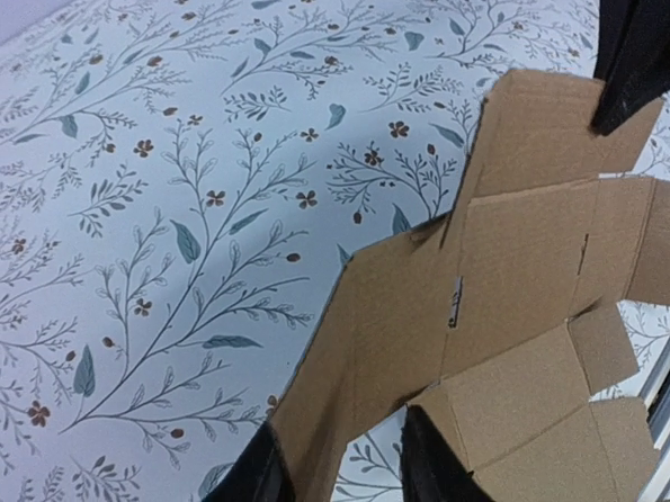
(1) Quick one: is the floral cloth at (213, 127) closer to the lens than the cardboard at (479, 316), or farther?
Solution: farther
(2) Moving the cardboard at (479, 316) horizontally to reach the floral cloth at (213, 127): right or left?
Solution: left
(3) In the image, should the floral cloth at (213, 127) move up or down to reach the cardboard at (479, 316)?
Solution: down
